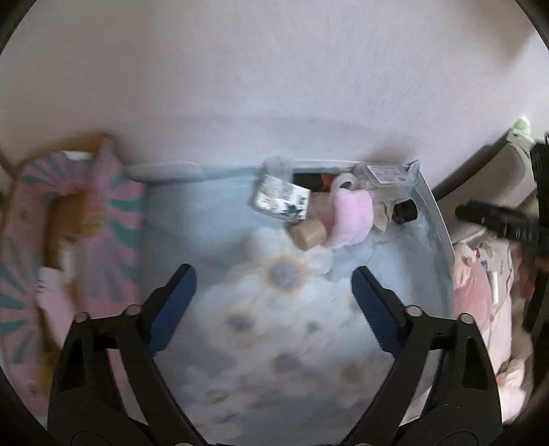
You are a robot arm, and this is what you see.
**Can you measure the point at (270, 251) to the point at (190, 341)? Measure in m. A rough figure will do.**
0.15 m

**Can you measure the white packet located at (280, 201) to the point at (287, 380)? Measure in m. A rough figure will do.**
0.23 m

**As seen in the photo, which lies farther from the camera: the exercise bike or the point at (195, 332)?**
Not found

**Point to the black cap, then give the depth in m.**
(405, 209), 0.29 m

